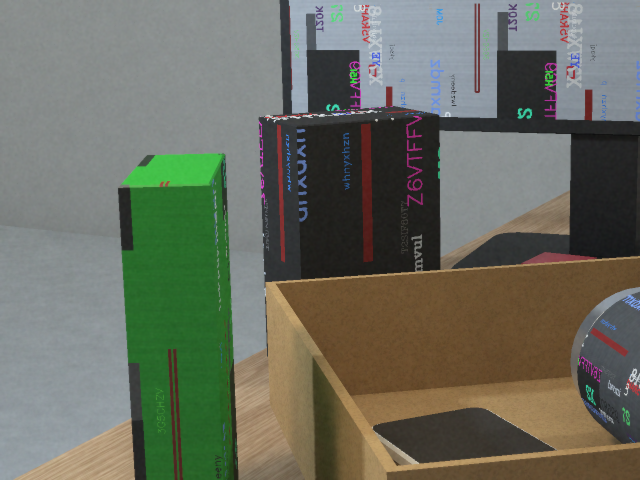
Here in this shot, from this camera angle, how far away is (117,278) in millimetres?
3965

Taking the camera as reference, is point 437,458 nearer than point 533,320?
Yes

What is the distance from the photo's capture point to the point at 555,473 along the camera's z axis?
0.49 m

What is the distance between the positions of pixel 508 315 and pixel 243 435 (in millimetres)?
180

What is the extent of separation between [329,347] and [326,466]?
0.18 metres

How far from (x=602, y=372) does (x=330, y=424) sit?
0.503ft

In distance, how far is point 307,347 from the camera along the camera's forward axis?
0.64 m

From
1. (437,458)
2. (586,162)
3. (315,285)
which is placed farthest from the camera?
(586,162)

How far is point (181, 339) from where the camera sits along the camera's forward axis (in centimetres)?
54.0

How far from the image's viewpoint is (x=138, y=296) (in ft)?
1.76

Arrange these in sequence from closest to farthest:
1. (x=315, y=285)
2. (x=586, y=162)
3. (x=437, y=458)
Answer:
(x=437, y=458) → (x=315, y=285) → (x=586, y=162)

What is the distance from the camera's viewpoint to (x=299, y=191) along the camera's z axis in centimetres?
79.6

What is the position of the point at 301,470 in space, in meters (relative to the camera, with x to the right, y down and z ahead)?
(-0.010, 0.119, 0.678)

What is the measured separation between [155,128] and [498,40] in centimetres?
337.4

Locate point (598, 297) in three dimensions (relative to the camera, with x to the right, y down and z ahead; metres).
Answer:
(0.170, 0.035, 0.803)

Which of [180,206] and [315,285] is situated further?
[315,285]

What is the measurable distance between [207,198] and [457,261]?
0.63 m

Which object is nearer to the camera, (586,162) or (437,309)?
(437,309)

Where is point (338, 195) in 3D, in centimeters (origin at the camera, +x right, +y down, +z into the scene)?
(1.1, -2.7, 80.7)

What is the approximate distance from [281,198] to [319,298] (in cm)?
8.3

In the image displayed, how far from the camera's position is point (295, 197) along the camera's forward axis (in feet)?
2.63

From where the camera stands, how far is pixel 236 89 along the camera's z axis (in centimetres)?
418.4

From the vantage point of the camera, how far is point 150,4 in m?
4.29
